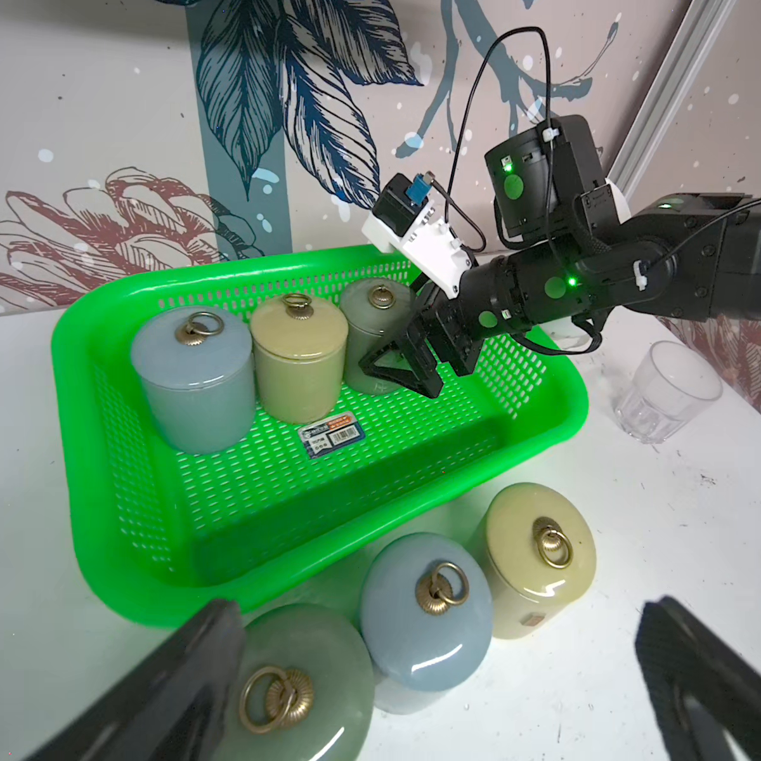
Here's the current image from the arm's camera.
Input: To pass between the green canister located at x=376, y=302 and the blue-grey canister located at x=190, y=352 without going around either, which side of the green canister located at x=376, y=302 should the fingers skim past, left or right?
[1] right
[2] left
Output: 2
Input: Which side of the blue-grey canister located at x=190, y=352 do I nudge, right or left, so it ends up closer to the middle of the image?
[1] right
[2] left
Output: 2
